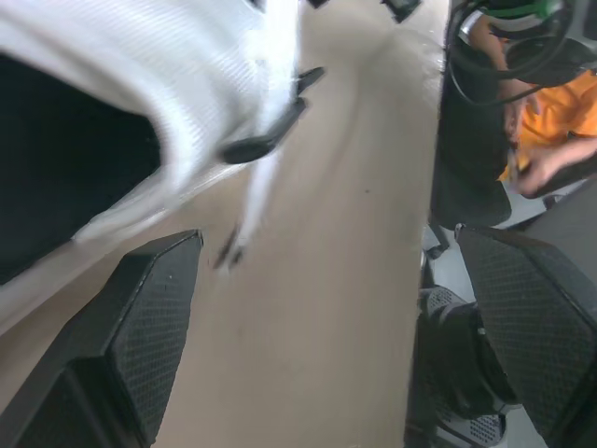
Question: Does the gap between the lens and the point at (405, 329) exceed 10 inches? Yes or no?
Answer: No.

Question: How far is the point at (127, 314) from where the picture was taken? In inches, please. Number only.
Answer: 2.4

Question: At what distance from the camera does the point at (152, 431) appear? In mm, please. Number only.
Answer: 67

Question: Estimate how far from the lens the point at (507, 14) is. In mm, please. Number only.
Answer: 274

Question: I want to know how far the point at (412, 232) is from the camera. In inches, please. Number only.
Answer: 8.6

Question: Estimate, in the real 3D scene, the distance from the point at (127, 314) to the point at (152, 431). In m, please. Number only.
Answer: 0.024

